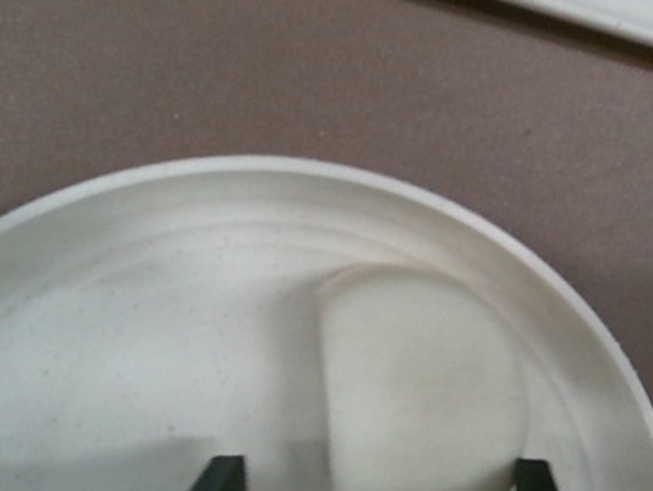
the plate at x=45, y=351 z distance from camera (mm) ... 171
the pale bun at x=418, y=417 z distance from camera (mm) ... 141
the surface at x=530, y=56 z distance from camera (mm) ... 177
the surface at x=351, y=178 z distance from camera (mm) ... 156
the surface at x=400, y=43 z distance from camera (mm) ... 175
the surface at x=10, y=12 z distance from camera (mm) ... 170
